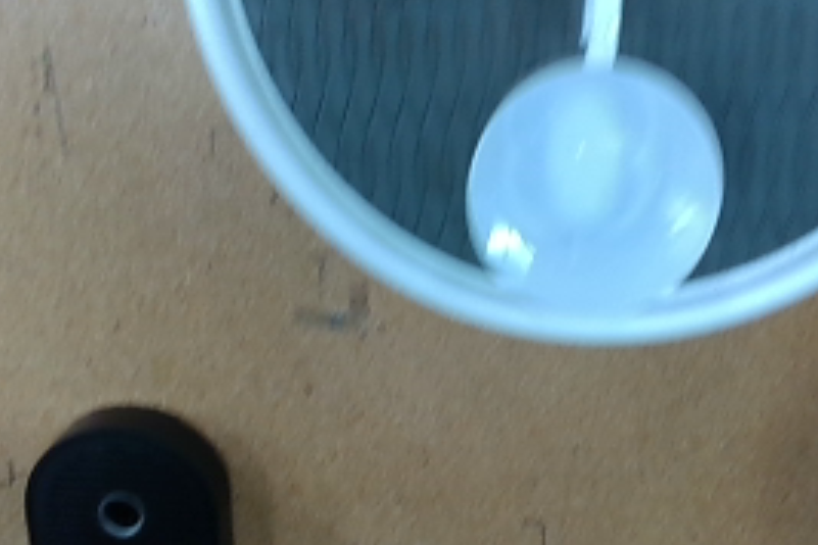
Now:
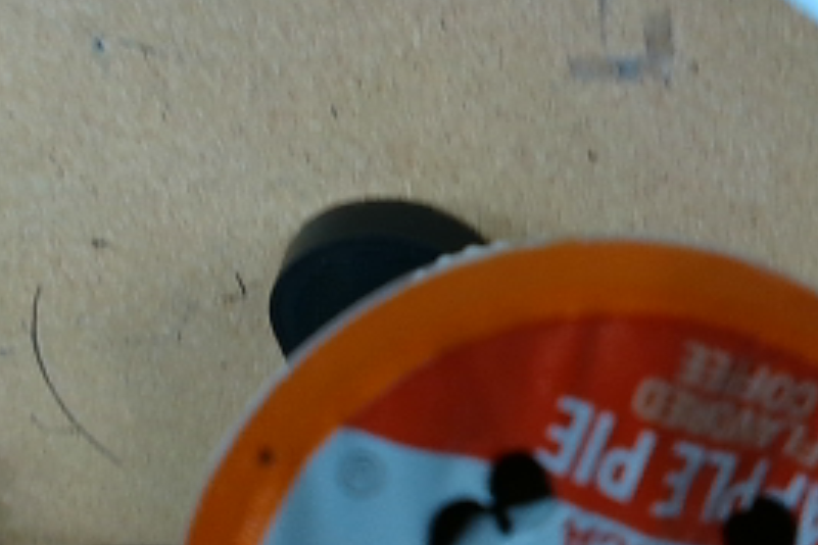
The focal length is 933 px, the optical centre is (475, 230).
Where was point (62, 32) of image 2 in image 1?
out of view
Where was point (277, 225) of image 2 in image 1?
[53, 419]
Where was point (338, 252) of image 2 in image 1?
[91, 436]
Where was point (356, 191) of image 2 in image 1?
[122, 397]
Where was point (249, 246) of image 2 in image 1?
[24, 434]
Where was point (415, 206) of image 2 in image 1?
[166, 416]
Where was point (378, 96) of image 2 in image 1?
[152, 317]
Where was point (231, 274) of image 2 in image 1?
[5, 461]
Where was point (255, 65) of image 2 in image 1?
[65, 281]
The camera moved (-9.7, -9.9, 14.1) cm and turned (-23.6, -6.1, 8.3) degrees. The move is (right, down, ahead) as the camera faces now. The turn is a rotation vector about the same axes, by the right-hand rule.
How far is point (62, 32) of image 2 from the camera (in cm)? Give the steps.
Match in image 1: out of view, so can't triangulate
Depth by eye ~ 40.9 cm
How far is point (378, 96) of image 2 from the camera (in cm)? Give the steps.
Match in image 1: (152, 317)
Lens distortion: small
Corrected for the turn = (152, 317) rotated by (23.6, 6.1, -8.3) degrees = (238, -33)
Shift in x = 238 - 378 = -140 px
Pixels from centre = 238 - 475 = -237 px
Depth = (focal length * move right - pixels from centre * move ahead) / shift = (933 * (-9.7) - (-237) * 14.1) / (-140) = (-9050.1 - (-3341.7)) / (-140) = -5708.4 / (-140) = 40.8 cm
